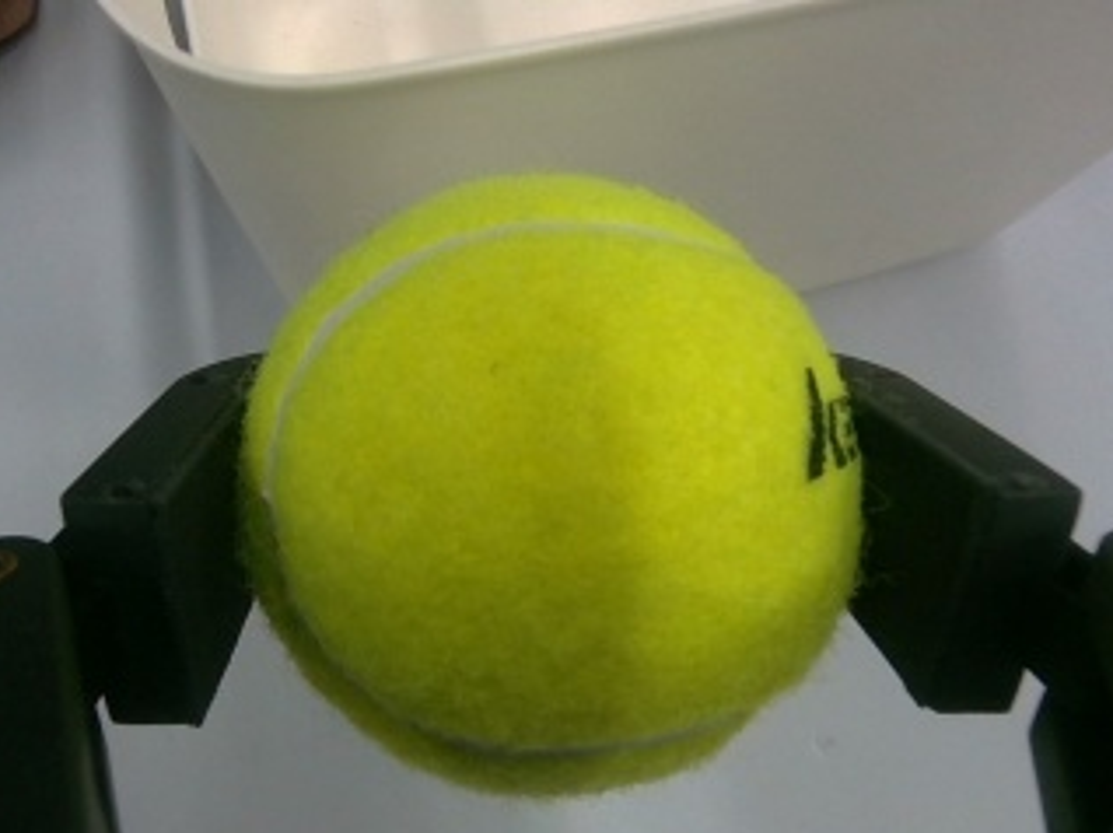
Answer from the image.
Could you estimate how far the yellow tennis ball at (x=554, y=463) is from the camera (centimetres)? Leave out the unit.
7.2
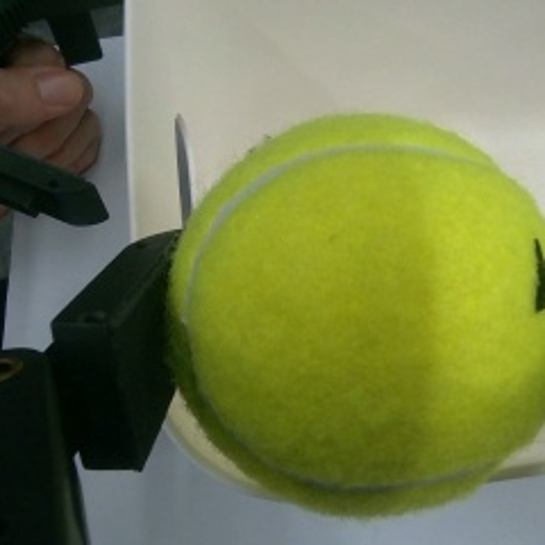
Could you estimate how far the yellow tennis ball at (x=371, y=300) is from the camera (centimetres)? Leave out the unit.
7.2
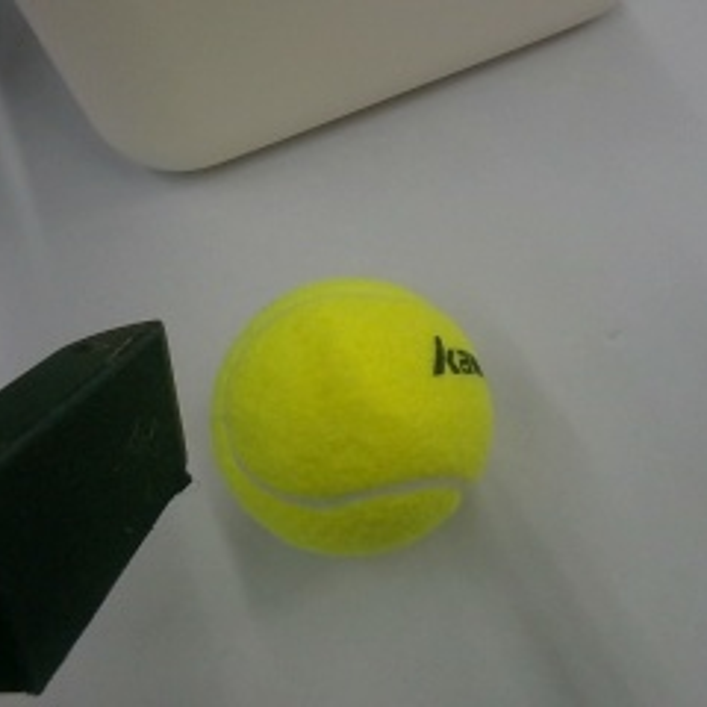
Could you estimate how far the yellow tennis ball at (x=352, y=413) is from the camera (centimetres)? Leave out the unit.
12.6
